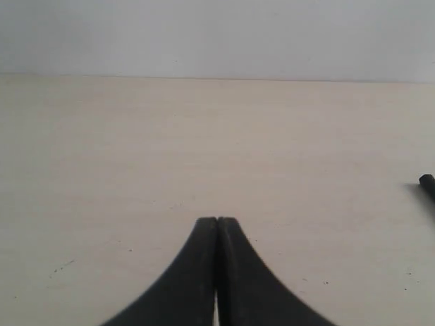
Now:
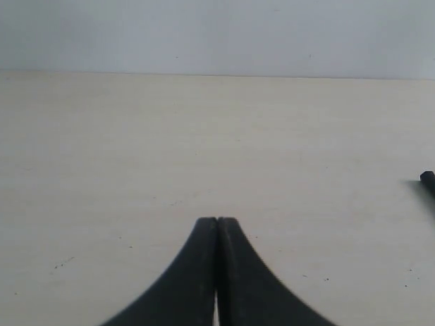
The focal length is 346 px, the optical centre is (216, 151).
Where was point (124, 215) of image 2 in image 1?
[123, 218]
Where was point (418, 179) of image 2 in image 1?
[417, 182]
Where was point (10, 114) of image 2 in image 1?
[10, 118]
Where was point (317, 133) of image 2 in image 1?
[316, 136]
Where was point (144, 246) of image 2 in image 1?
[143, 250]
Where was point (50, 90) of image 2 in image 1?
[50, 94]
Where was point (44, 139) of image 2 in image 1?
[44, 143]
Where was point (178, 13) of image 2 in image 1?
[177, 17]
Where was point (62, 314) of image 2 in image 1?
[61, 318]
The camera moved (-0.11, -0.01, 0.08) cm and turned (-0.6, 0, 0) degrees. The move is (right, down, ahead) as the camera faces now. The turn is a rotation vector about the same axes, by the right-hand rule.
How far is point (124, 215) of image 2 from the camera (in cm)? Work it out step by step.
In image 1: (123, 218)
Lens distortion: small
Without the rotation = (123, 218) rotated by (0.6, 0, 0) degrees = (123, 214)
Parallax in x = 123 - 124 = -1 px, too small to triangulate
Depth by eye ≈ 36.4 cm
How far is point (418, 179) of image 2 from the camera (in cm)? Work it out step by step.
In image 1: (417, 182)
Lens distortion: small
Without the rotation = (417, 182) rotated by (0.6, 0, 0) degrees = (417, 178)
Parallax in x = 417 - 418 = -1 px, too small to triangulate
Depth by eye ≈ 42.4 cm
